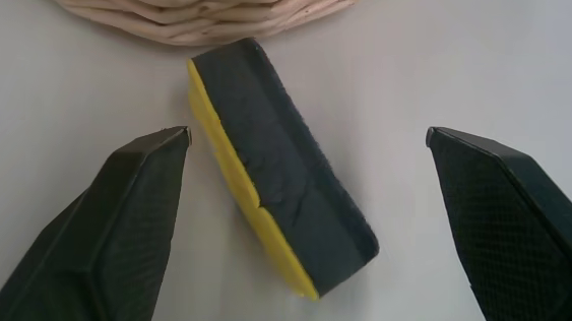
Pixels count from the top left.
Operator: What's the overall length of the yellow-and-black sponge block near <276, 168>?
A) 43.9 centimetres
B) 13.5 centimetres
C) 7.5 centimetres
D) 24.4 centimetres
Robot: C
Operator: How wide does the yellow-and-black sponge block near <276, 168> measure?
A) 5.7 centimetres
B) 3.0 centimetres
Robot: B
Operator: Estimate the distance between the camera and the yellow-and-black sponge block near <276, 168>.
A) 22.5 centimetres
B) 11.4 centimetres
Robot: B
